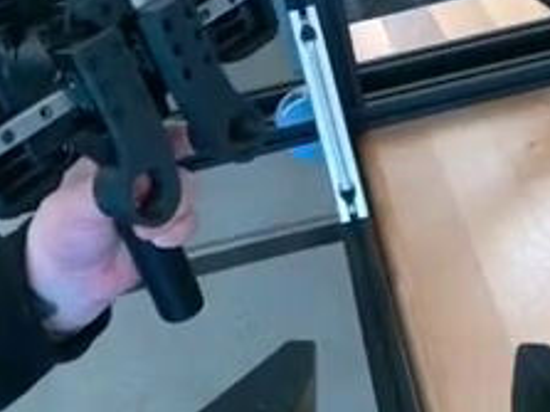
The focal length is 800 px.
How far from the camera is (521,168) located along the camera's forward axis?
1.759 ft

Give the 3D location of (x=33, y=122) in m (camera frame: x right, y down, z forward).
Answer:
(-0.088, -0.030, 0.305)

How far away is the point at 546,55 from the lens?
0.604 metres

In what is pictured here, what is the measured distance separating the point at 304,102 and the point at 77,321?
30.1cm

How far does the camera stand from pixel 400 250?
0.506 meters

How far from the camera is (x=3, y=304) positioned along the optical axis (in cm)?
35.4

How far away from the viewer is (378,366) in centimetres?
43.0

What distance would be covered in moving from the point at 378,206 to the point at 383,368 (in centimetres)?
14.8

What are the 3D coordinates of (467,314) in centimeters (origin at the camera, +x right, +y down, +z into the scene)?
(11.0, 6.2, 44.7)

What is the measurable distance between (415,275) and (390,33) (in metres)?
0.322

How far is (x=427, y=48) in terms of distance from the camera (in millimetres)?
660

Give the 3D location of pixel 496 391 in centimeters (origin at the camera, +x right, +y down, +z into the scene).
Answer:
(11.5, 9.5, 40.0)

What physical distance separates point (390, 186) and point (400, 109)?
0.271 feet

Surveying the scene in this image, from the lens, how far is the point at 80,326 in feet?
1.185

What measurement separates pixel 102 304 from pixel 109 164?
0.249 ft

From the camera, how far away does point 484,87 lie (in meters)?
0.607

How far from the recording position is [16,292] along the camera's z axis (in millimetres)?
352
